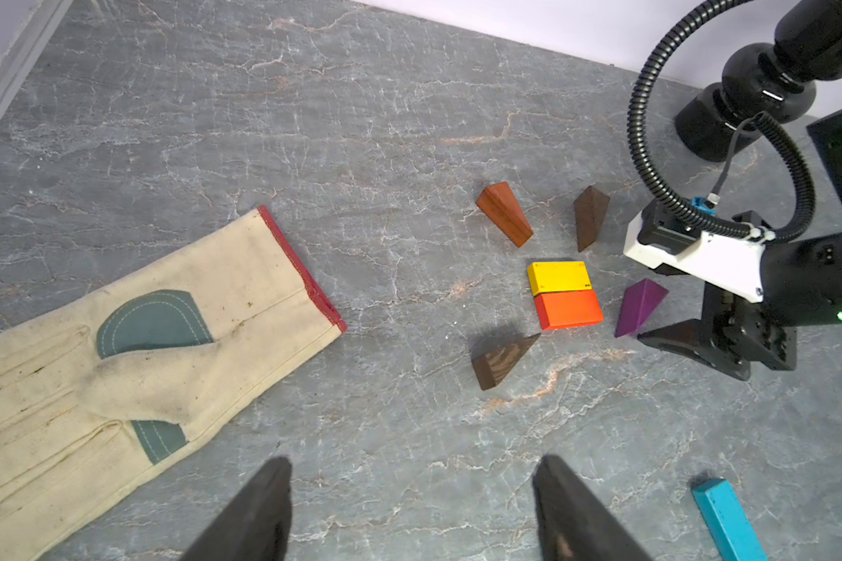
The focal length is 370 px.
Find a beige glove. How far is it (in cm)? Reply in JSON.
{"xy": [129, 377], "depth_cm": 24.8}
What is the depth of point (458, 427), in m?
0.305
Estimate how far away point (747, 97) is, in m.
0.440
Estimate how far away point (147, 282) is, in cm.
28.9
